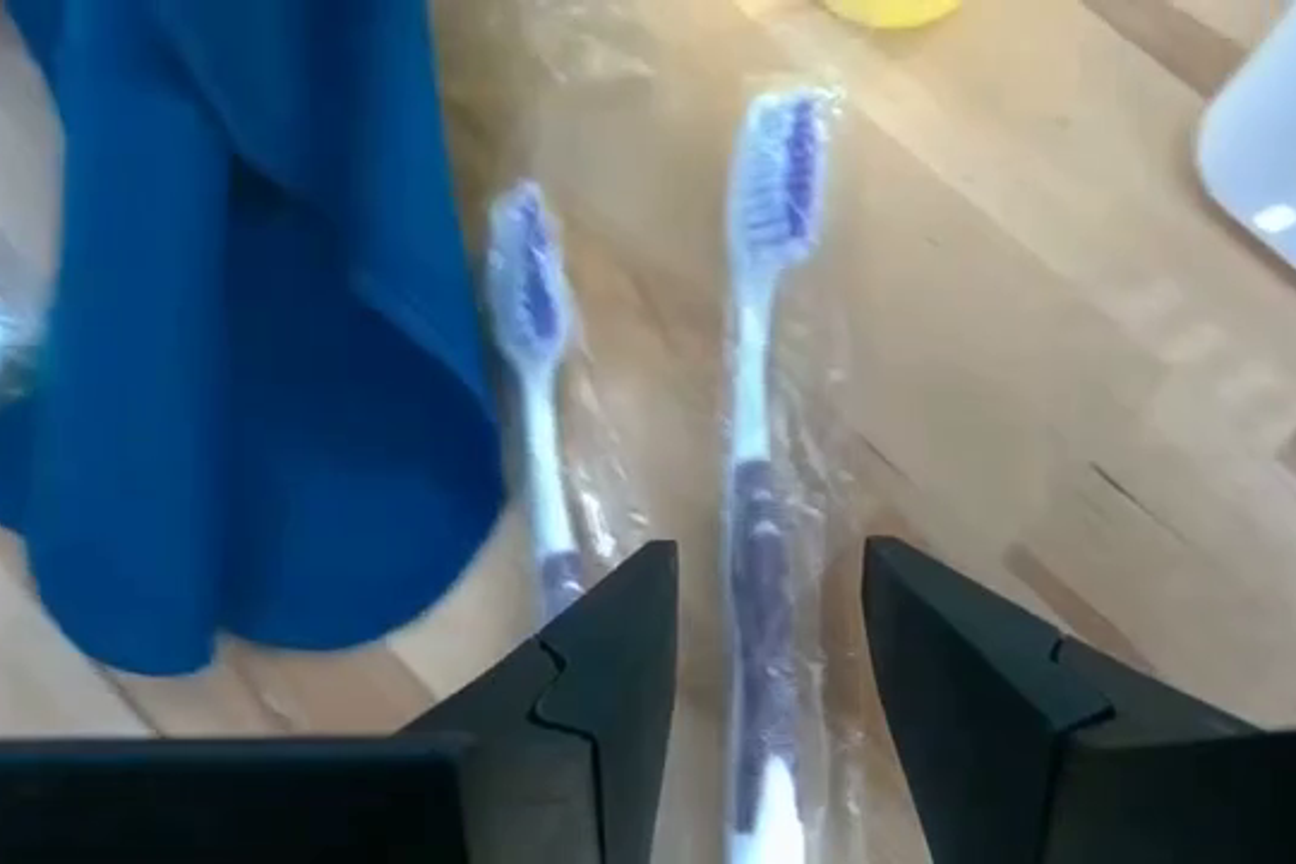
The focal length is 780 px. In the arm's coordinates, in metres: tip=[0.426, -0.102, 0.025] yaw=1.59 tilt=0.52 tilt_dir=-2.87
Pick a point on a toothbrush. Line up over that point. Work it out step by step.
Toothbrush: at (526, 272)
Where the gripper would land: (792, 560)
Offset right in the picture ≈ -0.047 m
Offset up in the picture ≈ 0.052 m
Picture right, in the arm's axes = (cos(yaw), sin(yaw)) = (cos(1.59), sin(1.59)) = (-0.019, 1.000)
Picture up, in the arm's axes = (-sin(yaw), cos(yaw)) = (-1.000, -0.019)
Move = offset right × picture right + offset up × picture up = -0.047 × (-0.019, 1.000) + 0.052 × (-1.000, -0.019) = (-0.051, -0.048) m
New position = tip + move = (0.426, -0.102) + (-0.051, -0.048) = (0.375, -0.150) m
Length of the move = √((-0.051)² + (-0.048)²) = 0.070 m
Already lined up (within 0.02 m)? 0.070 ≥ 0.02, so no
